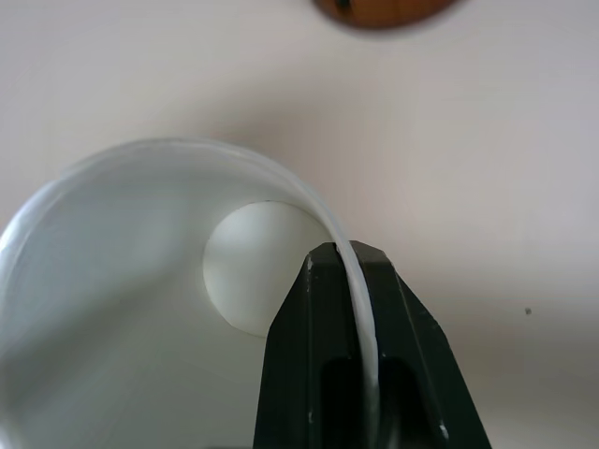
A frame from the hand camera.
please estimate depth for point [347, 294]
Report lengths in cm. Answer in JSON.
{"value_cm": 6.7}
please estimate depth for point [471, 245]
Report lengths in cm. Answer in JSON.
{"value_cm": 16.9}
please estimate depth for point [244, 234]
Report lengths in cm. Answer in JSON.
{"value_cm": 13.0}
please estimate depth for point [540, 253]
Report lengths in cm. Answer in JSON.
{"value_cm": 16.0}
